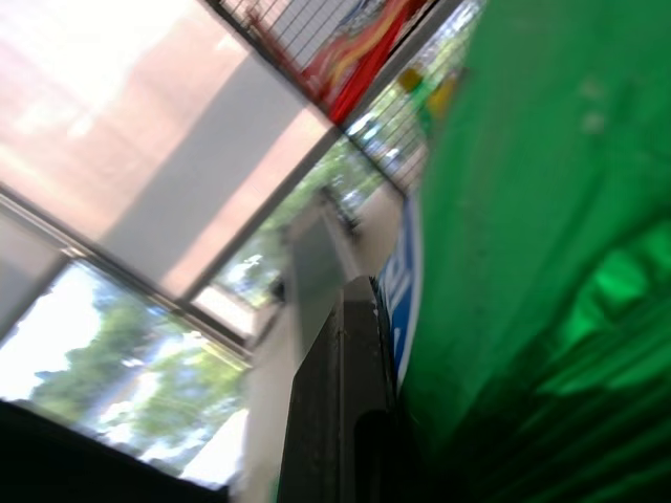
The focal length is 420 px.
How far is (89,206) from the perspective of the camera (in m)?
0.98

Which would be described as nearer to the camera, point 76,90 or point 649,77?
point 649,77

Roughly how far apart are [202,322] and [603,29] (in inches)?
43.28

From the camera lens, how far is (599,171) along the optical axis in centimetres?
6.1

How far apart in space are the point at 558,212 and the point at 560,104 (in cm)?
2.1

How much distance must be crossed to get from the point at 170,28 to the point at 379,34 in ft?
2.42

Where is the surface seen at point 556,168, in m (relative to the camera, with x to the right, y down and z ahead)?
(0.035, -0.014, 0.065)

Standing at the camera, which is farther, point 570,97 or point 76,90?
point 76,90

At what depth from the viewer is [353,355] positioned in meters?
0.07

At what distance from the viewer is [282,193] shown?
38.23 inches

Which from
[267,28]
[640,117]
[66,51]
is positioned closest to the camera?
[640,117]

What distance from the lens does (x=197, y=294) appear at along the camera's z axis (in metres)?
1.06

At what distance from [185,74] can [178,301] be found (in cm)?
55.1

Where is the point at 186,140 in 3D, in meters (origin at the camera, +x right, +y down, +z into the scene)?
(-0.336, -0.256, 0.925)

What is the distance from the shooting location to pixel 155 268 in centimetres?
104.2

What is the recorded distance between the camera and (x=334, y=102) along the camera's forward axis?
314 millimetres

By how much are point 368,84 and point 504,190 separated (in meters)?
0.26

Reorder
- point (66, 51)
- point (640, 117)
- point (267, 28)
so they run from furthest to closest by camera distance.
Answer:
1. point (66, 51)
2. point (267, 28)
3. point (640, 117)

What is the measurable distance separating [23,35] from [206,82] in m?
0.39

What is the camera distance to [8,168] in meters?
0.94

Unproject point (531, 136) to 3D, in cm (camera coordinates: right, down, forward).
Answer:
(3.3, -2.0, 6.9)

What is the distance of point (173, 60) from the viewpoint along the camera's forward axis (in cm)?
87.0

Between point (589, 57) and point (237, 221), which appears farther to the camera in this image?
point (237, 221)
